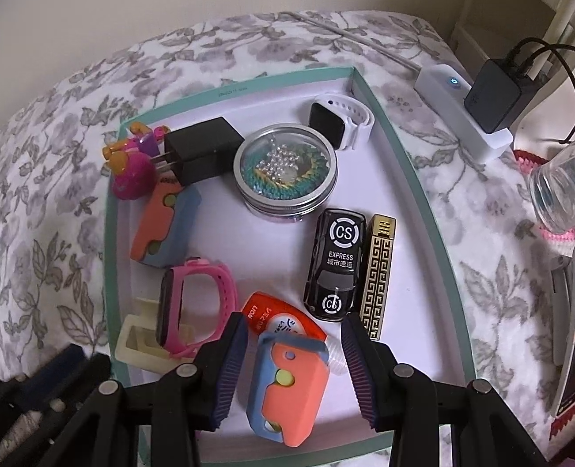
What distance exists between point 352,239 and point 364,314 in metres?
0.045

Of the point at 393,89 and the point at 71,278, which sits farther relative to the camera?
the point at 393,89

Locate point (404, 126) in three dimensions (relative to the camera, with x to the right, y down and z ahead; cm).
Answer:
(10.9, -10.1, 22.5)

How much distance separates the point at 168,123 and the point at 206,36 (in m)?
0.189

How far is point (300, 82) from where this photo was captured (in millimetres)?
227

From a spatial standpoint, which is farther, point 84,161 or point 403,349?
point 84,161

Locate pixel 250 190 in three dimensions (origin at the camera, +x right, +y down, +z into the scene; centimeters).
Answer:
(-2.3, -2.7, 16.9)

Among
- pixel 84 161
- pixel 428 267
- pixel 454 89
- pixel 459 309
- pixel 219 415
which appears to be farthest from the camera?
pixel 84 161

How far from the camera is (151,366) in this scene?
13.9 centimetres

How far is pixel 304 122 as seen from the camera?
0.747ft

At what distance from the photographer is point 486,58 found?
26.8 cm

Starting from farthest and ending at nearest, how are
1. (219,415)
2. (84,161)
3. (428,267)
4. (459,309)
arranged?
(84,161), (428,267), (459,309), (219,415)

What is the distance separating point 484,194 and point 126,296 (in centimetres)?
31.4

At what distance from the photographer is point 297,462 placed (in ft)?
0.394

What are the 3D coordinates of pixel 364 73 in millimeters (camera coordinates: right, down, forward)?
(82, -176, 252)

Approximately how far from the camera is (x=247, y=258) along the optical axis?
0.189 m

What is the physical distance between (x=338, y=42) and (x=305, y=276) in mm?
292

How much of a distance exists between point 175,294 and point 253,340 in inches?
2.43

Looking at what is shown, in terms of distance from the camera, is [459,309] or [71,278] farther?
[71,278]

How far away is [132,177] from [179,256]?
2.83 inches

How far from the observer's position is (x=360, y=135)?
0.192 meters

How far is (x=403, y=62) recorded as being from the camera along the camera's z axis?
0.260 metres

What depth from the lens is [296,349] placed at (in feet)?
0.417
